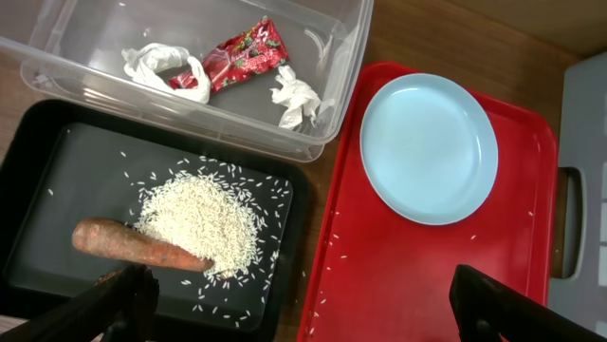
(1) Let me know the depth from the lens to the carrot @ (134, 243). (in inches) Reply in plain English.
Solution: Its depth is about 11.2 inches.
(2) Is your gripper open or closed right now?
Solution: My gripper is open, with its two fingers spread wide apart.
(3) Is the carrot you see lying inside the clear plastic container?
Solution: No, the carrot is lying in the black tray, next to the pile of rice.
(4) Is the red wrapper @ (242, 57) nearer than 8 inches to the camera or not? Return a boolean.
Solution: false
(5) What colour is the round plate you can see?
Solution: The round plate is pale blue.
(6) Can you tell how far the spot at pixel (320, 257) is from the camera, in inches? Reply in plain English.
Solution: Somewhere near 13.4 inches.
